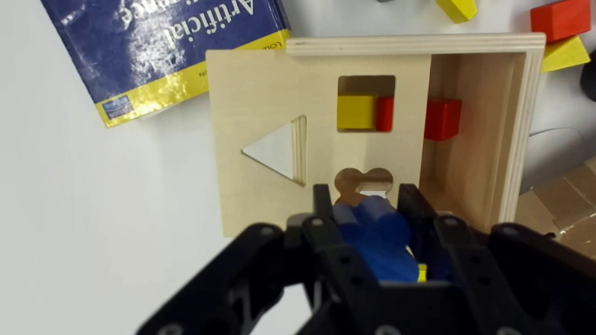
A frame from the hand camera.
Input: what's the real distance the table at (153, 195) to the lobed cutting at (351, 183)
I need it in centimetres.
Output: 25.4 cm
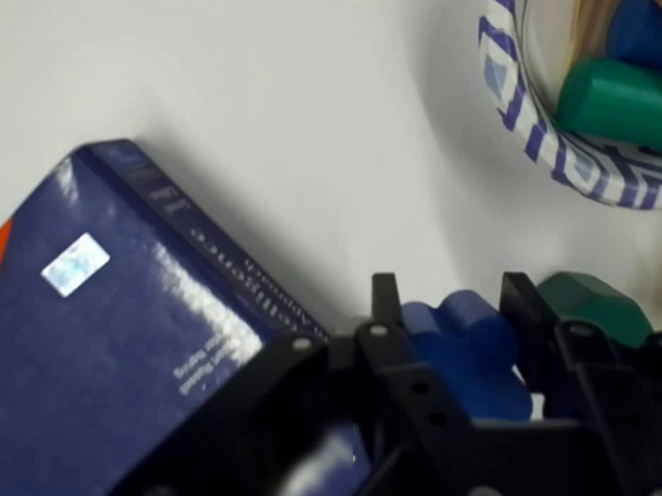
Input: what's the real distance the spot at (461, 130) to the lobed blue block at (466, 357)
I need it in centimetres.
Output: 12.3 cm
